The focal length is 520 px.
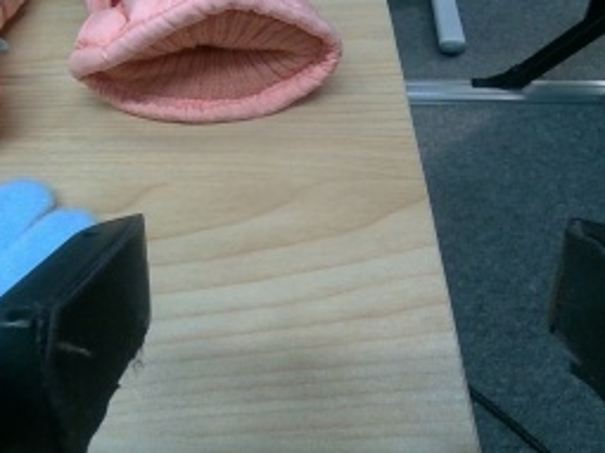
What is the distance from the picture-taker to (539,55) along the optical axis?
1213mm

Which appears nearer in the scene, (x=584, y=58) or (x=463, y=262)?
(x=463, y=262)

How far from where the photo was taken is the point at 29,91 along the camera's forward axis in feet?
0.728

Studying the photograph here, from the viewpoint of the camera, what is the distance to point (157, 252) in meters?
0.157

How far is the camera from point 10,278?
0.142 m

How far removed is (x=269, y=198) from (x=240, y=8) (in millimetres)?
65

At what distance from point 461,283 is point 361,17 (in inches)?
27.65

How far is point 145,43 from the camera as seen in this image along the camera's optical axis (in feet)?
0.576

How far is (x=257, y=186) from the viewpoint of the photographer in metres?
0.176

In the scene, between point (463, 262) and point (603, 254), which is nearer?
point (603, 254)

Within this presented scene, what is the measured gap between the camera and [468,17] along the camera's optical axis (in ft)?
4.980

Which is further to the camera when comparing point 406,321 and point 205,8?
point 205,8

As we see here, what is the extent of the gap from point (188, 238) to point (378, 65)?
121mm

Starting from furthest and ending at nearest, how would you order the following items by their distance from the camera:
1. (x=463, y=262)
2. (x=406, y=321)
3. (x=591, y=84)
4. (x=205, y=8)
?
(x=591, y=84), (x=463, y=262), (x=205, y=8), (x=406, y=321)

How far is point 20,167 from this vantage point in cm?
18.7

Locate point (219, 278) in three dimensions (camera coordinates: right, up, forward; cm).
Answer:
(-2.4, -1.5, 15.0)

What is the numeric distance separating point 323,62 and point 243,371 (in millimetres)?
122

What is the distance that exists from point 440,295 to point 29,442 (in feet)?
0.353

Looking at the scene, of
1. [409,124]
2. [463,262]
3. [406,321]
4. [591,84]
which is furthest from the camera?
[591,84]

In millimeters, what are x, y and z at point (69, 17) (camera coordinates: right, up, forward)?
(-123, 111, 269)

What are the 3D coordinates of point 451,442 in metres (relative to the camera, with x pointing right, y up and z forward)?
(0.034, -0.049, 0.116)

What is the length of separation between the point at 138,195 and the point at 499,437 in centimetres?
69.3

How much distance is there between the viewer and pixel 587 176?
105.2cm
